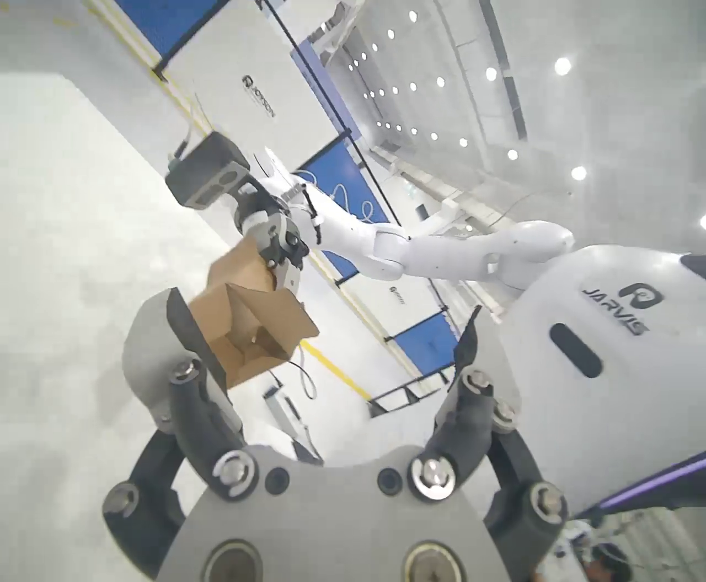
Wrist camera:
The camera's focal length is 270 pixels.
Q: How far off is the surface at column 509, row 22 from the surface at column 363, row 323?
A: 429 centimeters
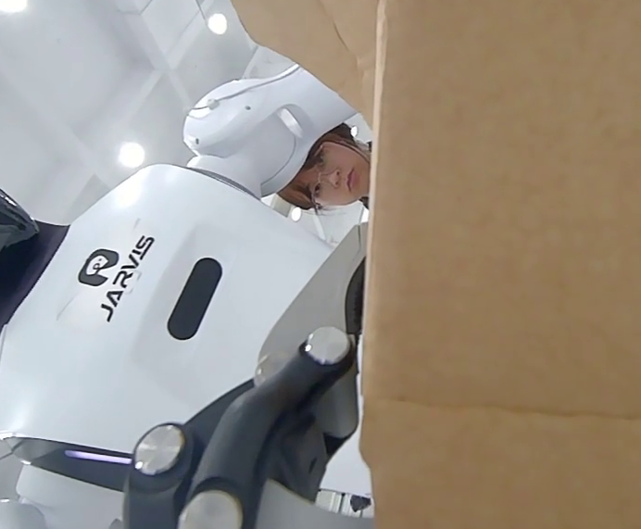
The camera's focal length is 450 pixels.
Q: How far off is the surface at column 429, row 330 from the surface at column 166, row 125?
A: 556 centimeters
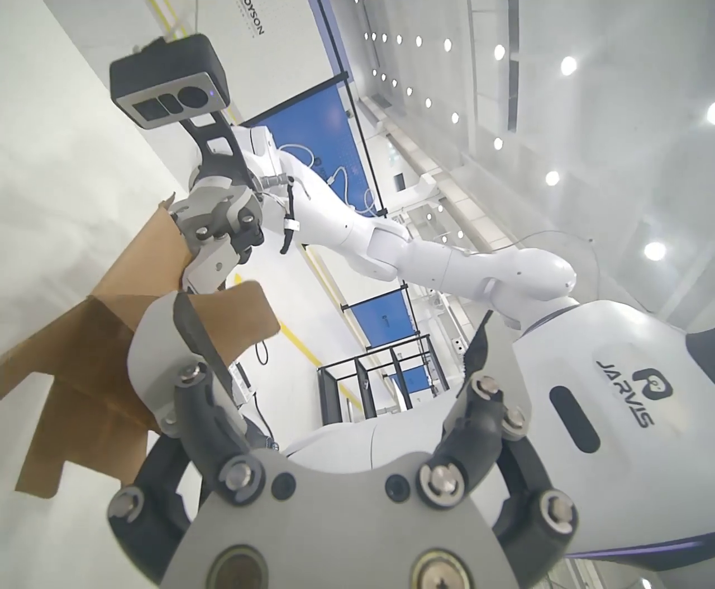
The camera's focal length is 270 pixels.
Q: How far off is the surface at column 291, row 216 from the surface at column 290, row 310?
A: 221 centimeters
